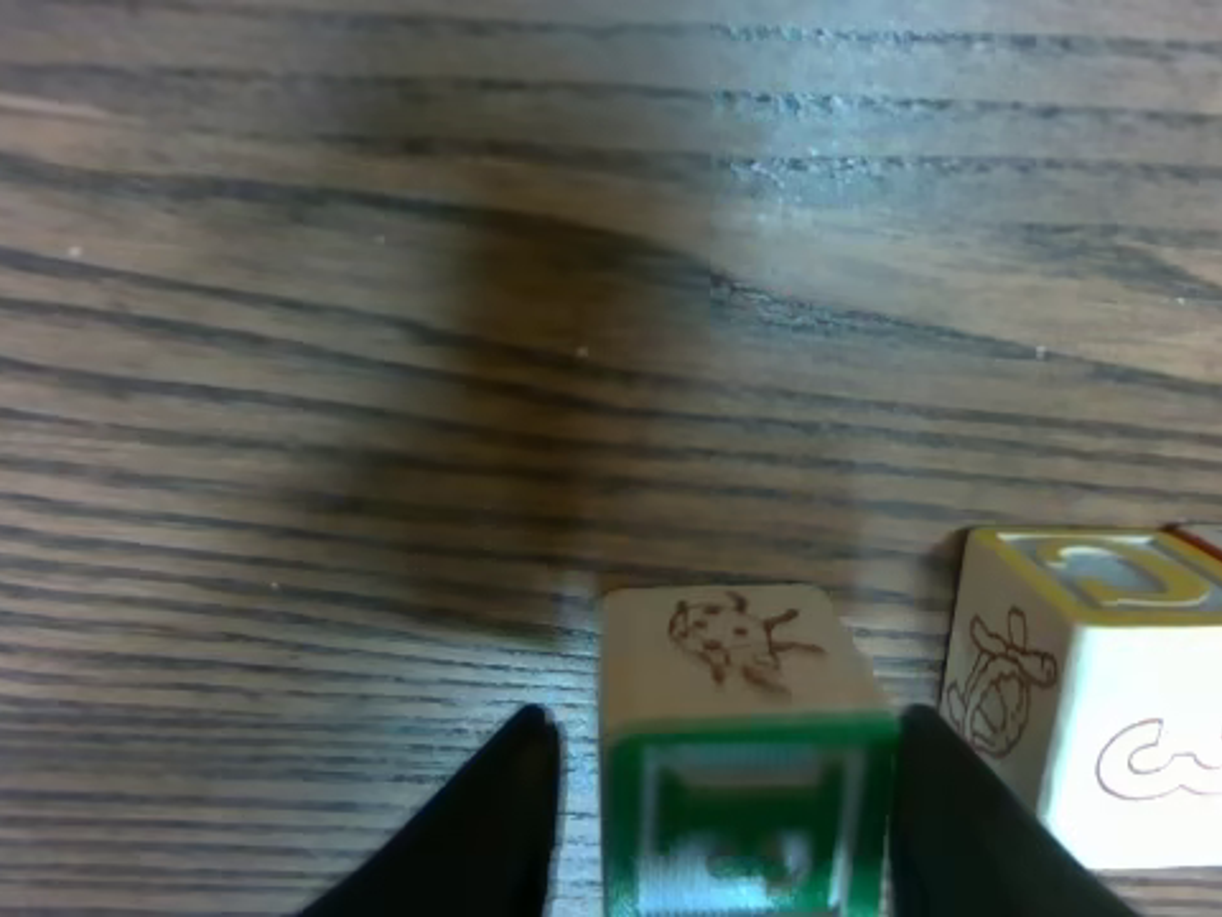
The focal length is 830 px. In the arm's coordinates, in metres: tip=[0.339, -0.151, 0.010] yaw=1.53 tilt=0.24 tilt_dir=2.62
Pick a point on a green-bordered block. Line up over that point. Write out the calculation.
Green-bordered block: pixel (747, 711)
Spot straight below the gripper: (704, 753)
Gap right in the image ~ 0.004 m
Gap up in the image ~ 0.012 m
Image right, in the arm's axes = (cos(yaw), sin(yaw)) = (cos(1.53), sin(1.53)) = (0.041, 0.999)
Image up, in the arm's axes = (-sin(yaw), cos(yaw)) = (-0.999, 0.041)
Move = gap right * image right + gap up * image up = 0.004 * (0.041, 0.999) + 0.012 * (-0.999, 0.041) = (-0.012, 0.004) m
New position = tip + move = (0.339, -0.151) + (-0.012, 0.004) = (0.327, -0.147) m
Length of the move = sqrt((-0.012)**2 + 0.004**2) = 0.013 m
Already lined up (within 0.02 m)? 0.013 < 0.02, so yes
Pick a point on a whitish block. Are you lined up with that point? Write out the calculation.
Whitish block: pixel (1131, 678)
Spot straight below the gripper: (704, 753)
Gap right in the image ~ 0.042 m
Gap up in the image ~ 0.014 m
Image right, in the arm's axes = (cos(yaw), sin(yaw)) = (cos(1.53), sin(1.53)) = (0.041, 0.999)
Image up, in the arm's axes = (-sin(yaw), cos(yaw)) = (-0.999, 0.041)
Move = gap right * image right + gap up * image up = 0.042 * (0.041, 0.999) + 0.014 * (-0.999, 0.041) = (-0.012, 0.043) m
New position = tip + move = (0.339, -0.151) + (-0.012, 0.043) = (0.327, -0.108) m
Length of the move = sqrt((-0.012)**2 + 0.043**2) = 0.045 m
Lined up (within 0.02 m)? 0.045 >= 0.02, so no
